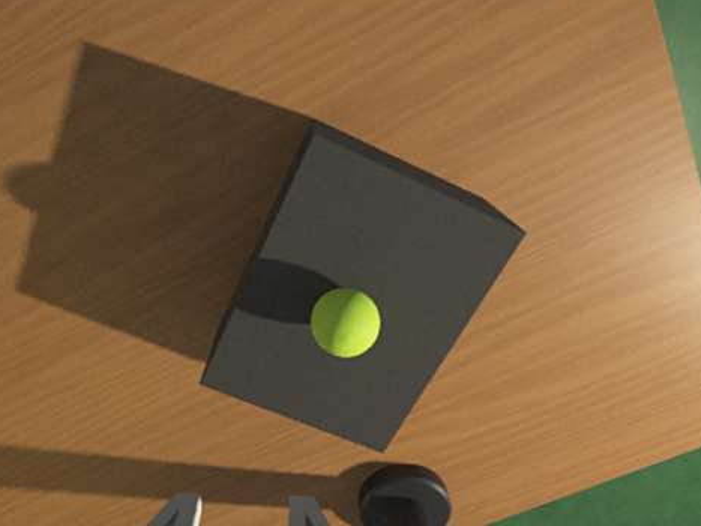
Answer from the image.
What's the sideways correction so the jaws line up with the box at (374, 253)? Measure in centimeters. right 6
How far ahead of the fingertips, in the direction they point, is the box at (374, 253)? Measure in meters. 0.23
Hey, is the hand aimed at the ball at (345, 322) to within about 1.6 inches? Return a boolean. False
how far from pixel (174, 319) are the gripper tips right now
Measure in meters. 0.35
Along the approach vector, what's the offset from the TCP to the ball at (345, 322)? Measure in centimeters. 19
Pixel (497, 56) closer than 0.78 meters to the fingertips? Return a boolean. True
